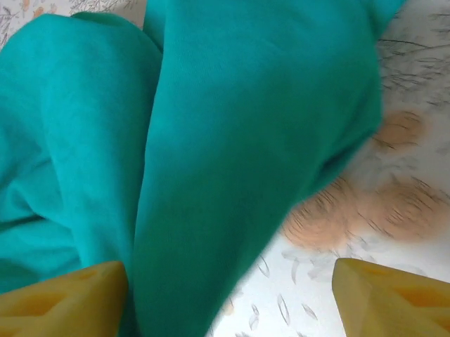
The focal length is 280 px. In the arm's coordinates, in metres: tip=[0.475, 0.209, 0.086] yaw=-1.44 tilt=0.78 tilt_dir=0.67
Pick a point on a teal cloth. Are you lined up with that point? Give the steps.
Teal cloth: at (261, 95)
Spot straight below the gripper: (283, 253)
Gap right in the image ≈ 0.015 m (measured in the arm's xy plane; from this camera angle, the point appears left of the landing spot)
Gap up in the image ≈ 0.061 m
Image right, in the arm's axes = (cos(yaw), sin(yaw)) = (cos(-1.44), sin(-1.44)) = (0.130, -0.991)
Image up, in the arm's axes = (-sin(yaw), cos(yaw)) = (0.991, 0.130)
Move = gap right × image right + gap up × image up = 0.015 × (0.130, -0.991) + 0.061 × (0.991, 0.130) = (0.062, -0.007) m
Target = tip + move = (0.475, 0.209) + (0.062, -0.007) = (0.537, 0.202) m
Length of the move = √(0.062² + (-0.007)²) = 0.062 m
Lined up (within 0.02 m)? 0.062 ≥ 0.02, so no
